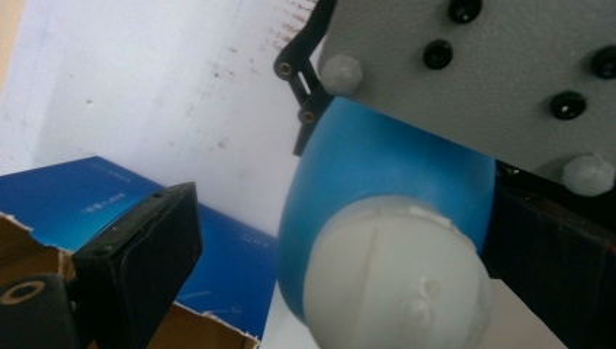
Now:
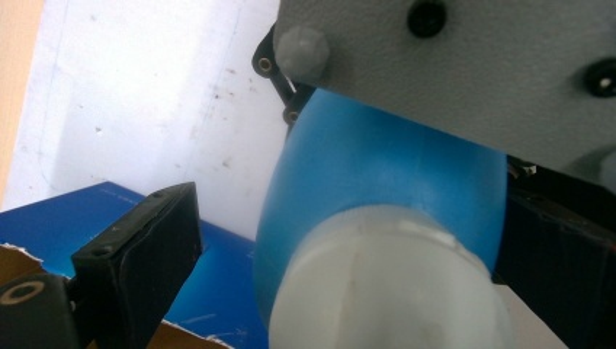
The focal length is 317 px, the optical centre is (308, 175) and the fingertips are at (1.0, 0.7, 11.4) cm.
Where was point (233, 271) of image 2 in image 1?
[227, 251]
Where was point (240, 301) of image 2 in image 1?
[234, 281]
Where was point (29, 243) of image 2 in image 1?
[17, 213]
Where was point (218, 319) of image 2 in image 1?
[214, 296]
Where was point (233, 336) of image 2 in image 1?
[227, 313]
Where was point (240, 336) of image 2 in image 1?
[234, 313]
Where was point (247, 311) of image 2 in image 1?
[241, 290]
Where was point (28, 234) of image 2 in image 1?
[14, 204]
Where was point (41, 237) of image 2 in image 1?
[28, 208]
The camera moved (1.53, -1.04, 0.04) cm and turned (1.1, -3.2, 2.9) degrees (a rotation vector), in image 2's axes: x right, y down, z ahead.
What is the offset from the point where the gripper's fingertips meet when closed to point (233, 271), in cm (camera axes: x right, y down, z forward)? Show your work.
In image 1: (227, 251)
Lens distortion: small
Corrected for the turn = (227, 251) rotated by (-1.1, 3.2, -2.9) degrees = (249, 260)
Shift in x = 249 - 233 = 16 px
Pixels from centre = 249 - 308 = -59 px
Depth = (focal length * move right - pixels from centre * move ahead) / shift = (317 * 1.53 - (-59) * 0.04) / 16 = (485.01 - (-2.36)) / 16 = 487.37 / 16 = 30.5 cm
Right of the camera = (x - centre x) * depth / focal length = (233 - 308) * 30.5 / 317 = -7.2 cm
Down from the camera = (y - centre y) * depth / focal length = (271 - 175) * 30.5 / 317 = 9.2 cm
From the fingertips = (right, down, depth) - fingertips = (-7.2, 9.2, 30.5) - (1.0, 0.7, 11.4) = (-8.2, 8.5, 19.1) cm
Is that point where the fingertips would close? no
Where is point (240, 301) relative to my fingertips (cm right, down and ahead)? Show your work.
In image 1: (234, 281)
Lens distortion: small
Corrected for the turn = (234, 281) rotated by (-1.1, 3.2, -2.9) degrees = (258, 290)
Shift in x = 258 - 240 = 18 px
Pixels from centre = 258 - 308 = -50 px
Depth = (focal length * move right - pixels from centre * move ahead) / shift = (317 * 1.53 - (-50) * 0.04) / 18 = (485.01 - (-2)) / 18 = 487.01 / 18 = 27.1 cm
Right of the camera ~ -5.9 cm
Down from the camera ~ 10.9 cm
From the fingertips = (right, down, depth) - fingertips = (-5.9, 10.9, 27.1) - (1.0, 0.7, 11.4) = (-6.9, 10.2, 15.7) cm
Is that point where the fingertips would close? no
